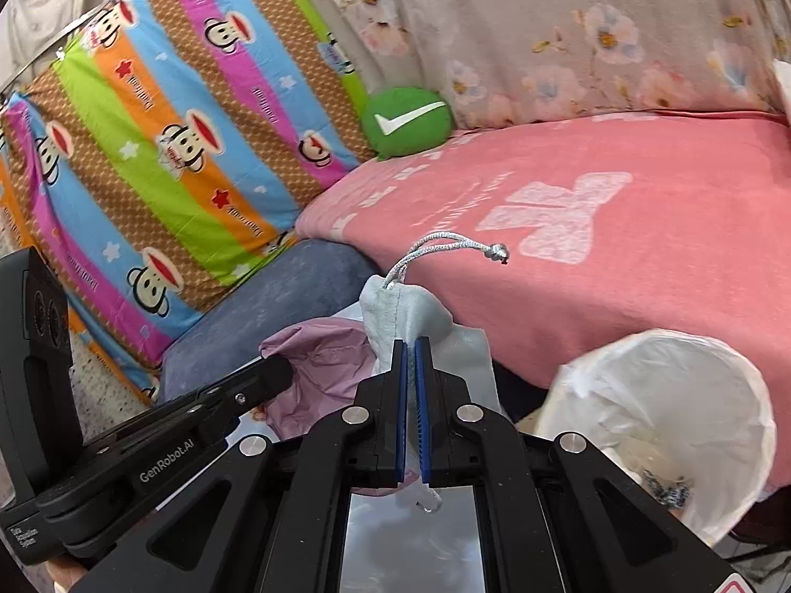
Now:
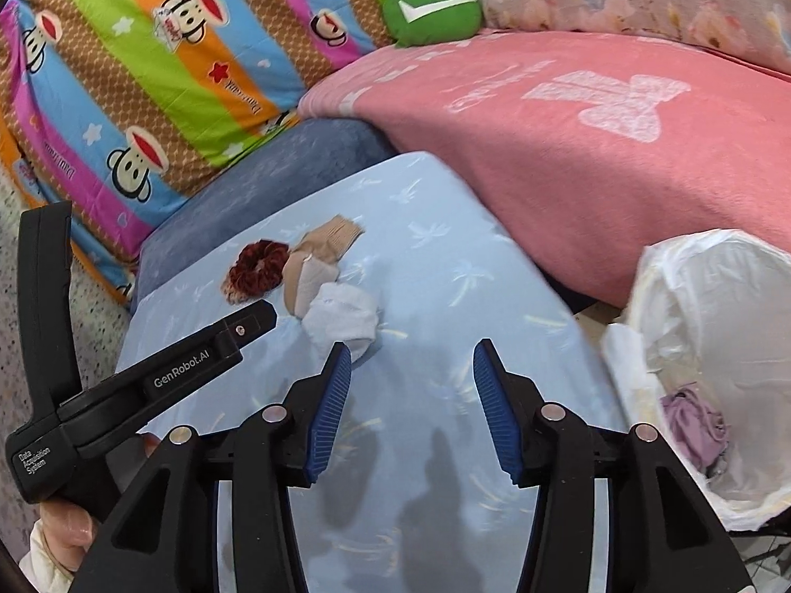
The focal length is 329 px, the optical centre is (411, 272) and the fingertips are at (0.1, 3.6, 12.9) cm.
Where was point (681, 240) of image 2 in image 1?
[596, 354]
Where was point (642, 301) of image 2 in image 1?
[552, 414]
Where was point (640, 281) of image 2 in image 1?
[552, 397]
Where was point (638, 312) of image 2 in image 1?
[548, 423]
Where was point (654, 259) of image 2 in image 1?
[565, 377]
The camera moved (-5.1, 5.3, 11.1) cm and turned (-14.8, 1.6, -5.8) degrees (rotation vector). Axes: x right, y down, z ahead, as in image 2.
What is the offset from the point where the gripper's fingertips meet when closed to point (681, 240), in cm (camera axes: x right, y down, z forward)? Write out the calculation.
Same point in image 1: (596, 354)
Lens distortion: too large to triangulate
Depth: about 20.6 cm
Right of the camera: about 22.7 cm
Down from the camera: about -2.6 cm
Offset = (right, down, depth) - fingertips = (22.7, -2.6, 20.6) - (0.1, 3.6, 12.9) = (22.6, -6.2, 7.7) cm
If I closed now, would that point be between the fingertips? no
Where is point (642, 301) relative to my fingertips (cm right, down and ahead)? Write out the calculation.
Same point in image 1: (552, 414)
Lens distortion: too large to triangulate
Depth: about 19.4 cm
Right of the camera: about 16.7 cm
Down from the camera: about 2.1 cm
Offset = (right, down, depth) - fingertips = (16.7, 2.1, 19.4) - (0.1, 3.6, 12.9) = (16.6, -1.5, 6.5) cm
If I closed now, would that point be between the fingertips? no
